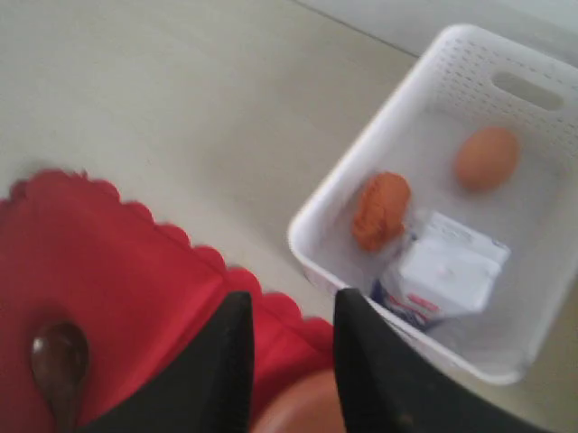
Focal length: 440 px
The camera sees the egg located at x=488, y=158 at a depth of 34.3cm.
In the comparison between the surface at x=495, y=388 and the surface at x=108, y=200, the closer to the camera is the surface at x=495, y=388.
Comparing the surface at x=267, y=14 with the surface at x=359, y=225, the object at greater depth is the surface at x=267, y=14.
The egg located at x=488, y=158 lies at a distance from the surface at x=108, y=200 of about 30.9cm.
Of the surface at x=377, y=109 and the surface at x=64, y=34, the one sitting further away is the surface at x=64, y=34.
